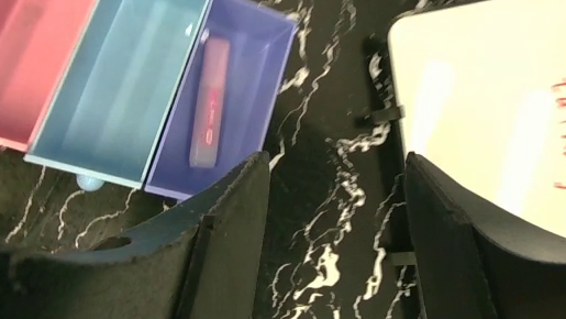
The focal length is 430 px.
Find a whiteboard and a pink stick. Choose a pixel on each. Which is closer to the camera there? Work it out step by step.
Whiteboard: pixel (533, 113), depth ≈ 41.4 cm
Pink stick: pixel (209, 102), depth ≈ 37.1 cm
Depths: 37.1 < 41.4
Closer: pink stick
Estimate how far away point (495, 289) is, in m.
0.063
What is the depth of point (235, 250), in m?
0.104
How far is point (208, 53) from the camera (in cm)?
37.3
